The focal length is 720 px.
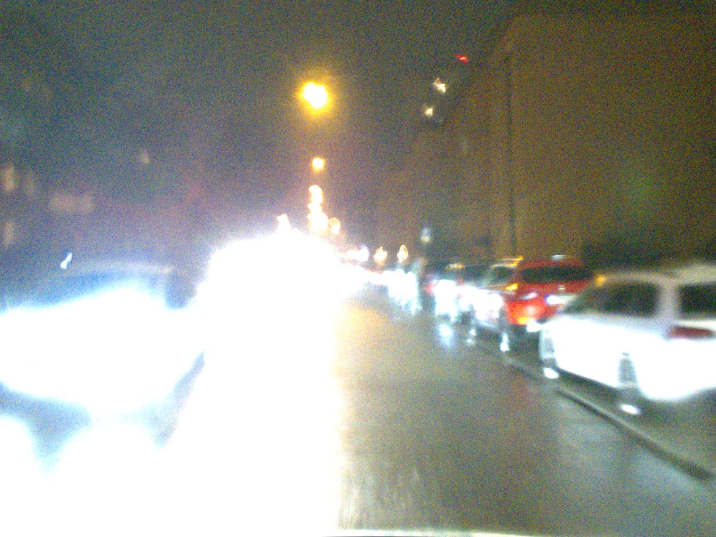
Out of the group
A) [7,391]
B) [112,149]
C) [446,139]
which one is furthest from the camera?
[446,139]

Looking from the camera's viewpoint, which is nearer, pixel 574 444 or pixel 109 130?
pixel 574 444

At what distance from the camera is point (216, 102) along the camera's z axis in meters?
25.2

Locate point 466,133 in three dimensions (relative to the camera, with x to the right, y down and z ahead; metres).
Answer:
(9.36, -11.05, 61.78)

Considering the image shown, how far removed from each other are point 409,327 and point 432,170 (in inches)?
2509

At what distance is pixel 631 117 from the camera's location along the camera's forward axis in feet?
137

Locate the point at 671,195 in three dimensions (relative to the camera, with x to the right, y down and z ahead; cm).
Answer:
(1841, -410, 4186)

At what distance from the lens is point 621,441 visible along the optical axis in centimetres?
638

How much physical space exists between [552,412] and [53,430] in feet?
16.9

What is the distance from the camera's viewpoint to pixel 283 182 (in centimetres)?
4965

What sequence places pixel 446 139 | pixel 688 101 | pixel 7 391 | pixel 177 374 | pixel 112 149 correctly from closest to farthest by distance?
pixel 7 391 < pixel 177 374 < pixel 112 149 < pixel 688 101 < pixel 446 139

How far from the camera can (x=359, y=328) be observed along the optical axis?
17.4 m

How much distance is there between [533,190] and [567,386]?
112ft

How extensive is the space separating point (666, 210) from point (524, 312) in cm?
3323

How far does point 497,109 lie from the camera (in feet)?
162

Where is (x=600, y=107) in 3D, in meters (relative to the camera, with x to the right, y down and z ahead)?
(14.18, -8.99, 41.77)

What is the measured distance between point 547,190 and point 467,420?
1437 inches

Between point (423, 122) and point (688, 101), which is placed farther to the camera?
point (423, 122)

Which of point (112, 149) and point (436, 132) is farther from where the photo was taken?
point (436, 132)

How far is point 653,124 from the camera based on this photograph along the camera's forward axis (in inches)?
1619

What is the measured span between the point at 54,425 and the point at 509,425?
4543 millimetres

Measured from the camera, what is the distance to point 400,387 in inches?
362

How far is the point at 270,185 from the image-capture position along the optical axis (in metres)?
49.8
